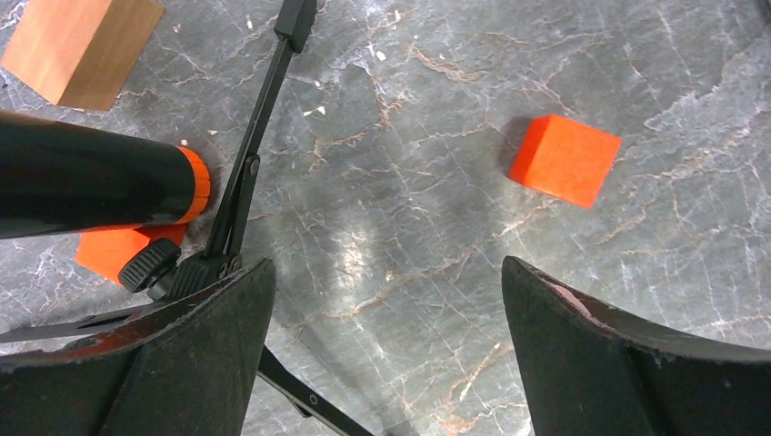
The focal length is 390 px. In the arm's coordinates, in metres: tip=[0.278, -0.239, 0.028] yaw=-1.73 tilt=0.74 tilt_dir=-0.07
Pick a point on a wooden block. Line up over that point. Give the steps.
Wooden block: pixel (78, 40)
Spot straight below the gripper: (390, 256)
Error right in the image ≈ -0.108 m
Error up in the image ≈ 0.084 m
Image right, in the arm's axes = (cos(yaw), sin(yaw)) = (cos(-1.73), sin(-1.73)) = (-0.159, -0.987)
Image up, in the arm's axes = (-sin(yaw), cos(yaw)) = (0.987, -0.159)
Move = error right · image right + error up · image up = -0.108 · (-0.159, -0.987) + 0.084 · (0.987, -0.159) = (0.100, 0.093) m
Target = tip + move = (0.278, -0.239) + (0.100, 0.093) = (0.378, -0.146) m
Length of the move = √(0.100² + 0.093²) = 0.137 m
Already lined up (within 0.02 m)? 0.137 ≥ 0.02, so no
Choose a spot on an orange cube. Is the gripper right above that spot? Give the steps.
Orange cube: pixel (563, 163)
Spot straight below the gripper: (390, 256)
Error right in the image ≈ 0.061 m
Error up in the image ≈ 0.039 m
Image right, in the arm's axes = (cos(yaw), sin(yaw)) = (cos(-1.73), sin(-1.73)) = (-0.159, -0.987)
Image up, in the arm's axes = (-sin(yaw), cos(yaw)) = (0.987, -0.159)
Move = error right · image right + error up · image up = 0.061 · (-0.159, -0.987) + 0.039 · (0.987, -0.159) = (0.029, -0.066) m
Target = tip + move = (0.278, -0.239) + (0.029, -0.066) = (0.307, -0.305) m
Length of the move = √(0.029² + (-0.066)²) = 0.072 m
Lined up (within 0.02 m)? 0.072 ≥ 0.02, so no
